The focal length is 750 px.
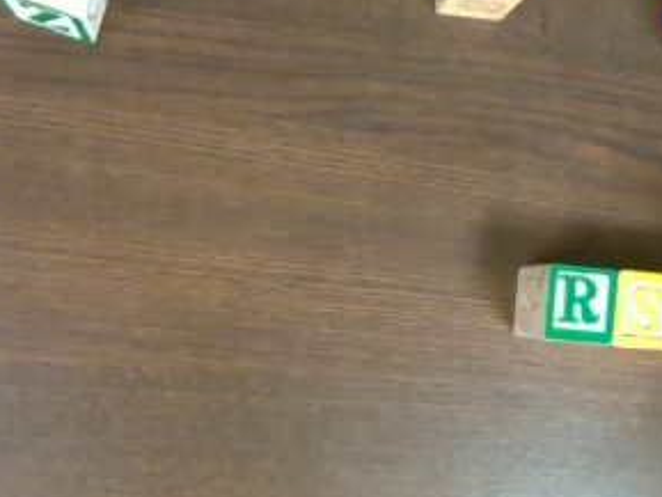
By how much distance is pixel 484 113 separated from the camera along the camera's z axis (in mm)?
312

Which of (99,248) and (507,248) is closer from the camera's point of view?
(99,248)

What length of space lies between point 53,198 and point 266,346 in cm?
9.5

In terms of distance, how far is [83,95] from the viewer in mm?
290

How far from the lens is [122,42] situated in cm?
29.3

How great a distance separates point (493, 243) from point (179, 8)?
0.504 feet

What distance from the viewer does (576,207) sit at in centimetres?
31.6

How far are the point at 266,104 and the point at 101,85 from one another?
6.0 centimetres

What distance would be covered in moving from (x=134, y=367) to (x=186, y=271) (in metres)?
0.041

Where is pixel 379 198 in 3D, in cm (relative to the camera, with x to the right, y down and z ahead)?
(2.0, -2.0, 30.4)

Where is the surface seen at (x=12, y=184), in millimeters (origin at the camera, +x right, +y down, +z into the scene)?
(-114, -22, 285)

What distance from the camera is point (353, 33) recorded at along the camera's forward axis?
1.003 feet

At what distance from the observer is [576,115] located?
1.043 feet

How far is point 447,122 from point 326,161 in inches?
2.11

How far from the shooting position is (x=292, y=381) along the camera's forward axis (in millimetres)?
296

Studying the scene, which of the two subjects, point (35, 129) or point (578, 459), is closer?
point (35, 129)

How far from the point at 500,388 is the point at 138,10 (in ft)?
0.676

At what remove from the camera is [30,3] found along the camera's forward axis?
261 mm

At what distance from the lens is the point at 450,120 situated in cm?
31.0

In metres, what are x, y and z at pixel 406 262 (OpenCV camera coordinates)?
(0.032, 0.006, 0.304)

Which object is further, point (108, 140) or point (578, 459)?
point (578, 459)
